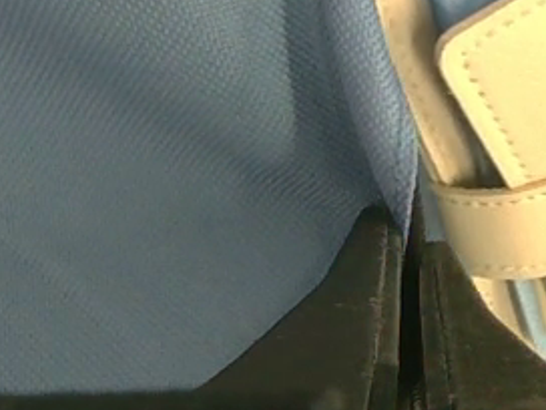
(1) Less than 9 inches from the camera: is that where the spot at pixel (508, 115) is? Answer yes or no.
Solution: yes
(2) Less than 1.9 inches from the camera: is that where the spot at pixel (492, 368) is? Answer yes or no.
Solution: no
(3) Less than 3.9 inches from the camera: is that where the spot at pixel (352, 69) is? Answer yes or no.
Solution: no
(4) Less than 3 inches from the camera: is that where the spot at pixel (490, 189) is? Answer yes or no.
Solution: no
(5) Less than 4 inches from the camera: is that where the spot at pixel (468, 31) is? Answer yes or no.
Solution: no
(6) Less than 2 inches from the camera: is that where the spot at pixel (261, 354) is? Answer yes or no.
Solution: no
